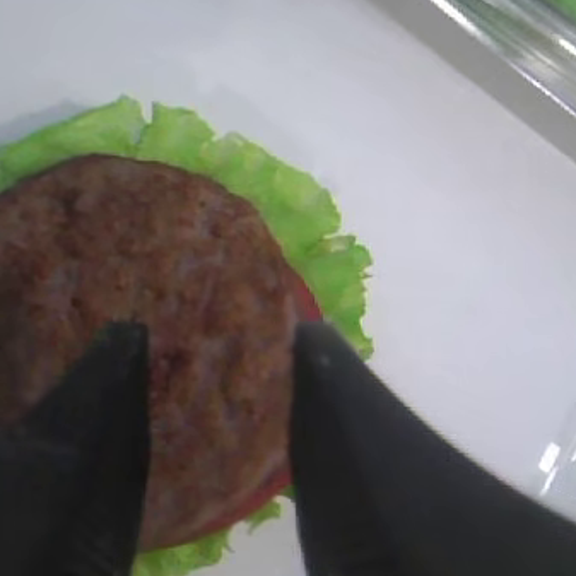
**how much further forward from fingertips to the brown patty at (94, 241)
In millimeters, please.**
73 mm

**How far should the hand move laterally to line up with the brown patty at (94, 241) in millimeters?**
left by 30 mm

